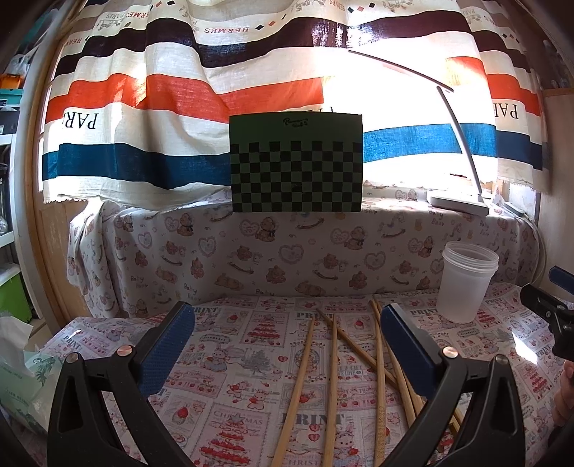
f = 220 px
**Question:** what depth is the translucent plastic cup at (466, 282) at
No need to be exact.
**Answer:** 22 cm

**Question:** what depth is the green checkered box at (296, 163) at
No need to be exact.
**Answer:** 27 cm

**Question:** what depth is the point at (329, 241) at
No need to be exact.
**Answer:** 32 cm

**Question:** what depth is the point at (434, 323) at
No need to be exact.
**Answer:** 25 cm

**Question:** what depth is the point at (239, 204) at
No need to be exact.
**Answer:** 29 cm

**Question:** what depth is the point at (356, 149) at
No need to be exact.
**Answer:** 26 cm

